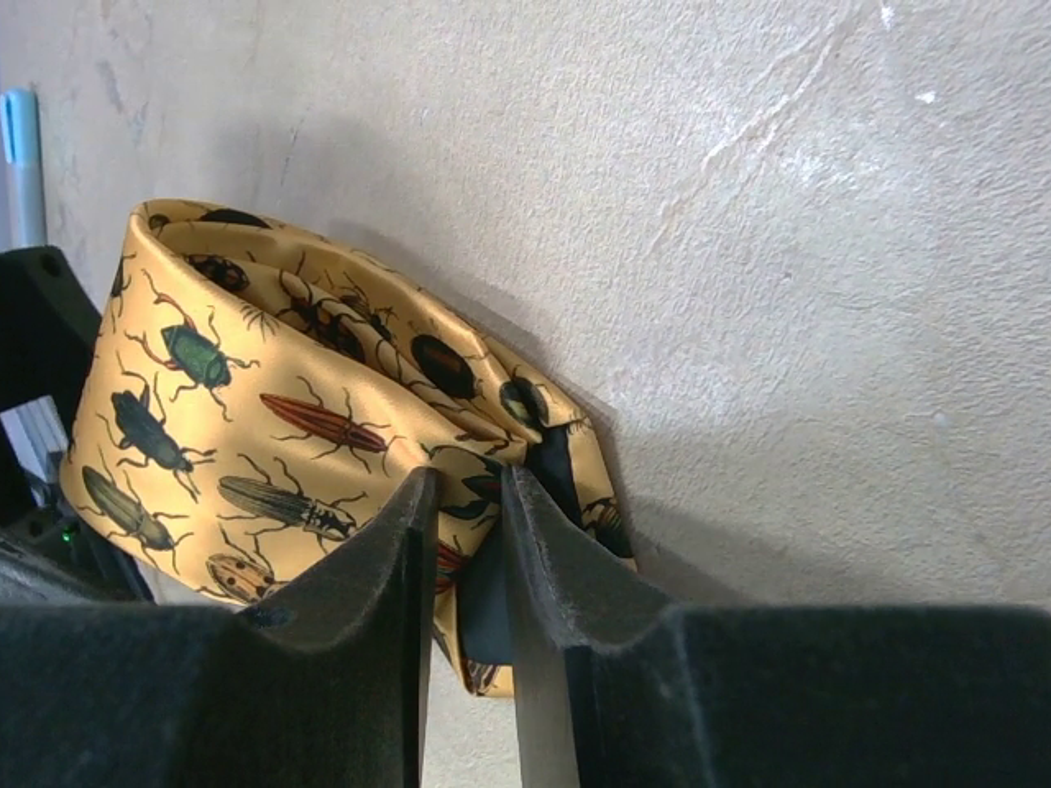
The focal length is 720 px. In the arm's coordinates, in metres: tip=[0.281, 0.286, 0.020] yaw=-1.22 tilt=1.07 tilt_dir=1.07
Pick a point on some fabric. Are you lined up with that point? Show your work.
Fabric: at (293, 381)
Where the gripper would land if lowered vertically: (508, 470)
Gap right in the picture ≈ -0.014 m
Gap up in the picture ≈ 0.022 m
Picture right, in the arm's axes = (cos(yaw), sin(yaw)) = (cos(-1.22), sin(-1.22)) = (0.344, -0.939)
Picture up, in the arm's axes = (-sin(yaw), cos(yaw)) = (0.939, 0.344)
Move = gap right × picture right + gap up × picture up = -0.014 × (0.344, -0.939) + 0.022 × (0.939, 0.344) = (0.016, 0.021) m
Goal = tip + move = (0.281, 0.286) + (0.016, 0.021) = (0.297, 0.307) m
Distance to move = √(0.016² + 0.021²) = 0.026 m
Lined up (within 0.02 m)? 0.026 ≥ 0.02, so no
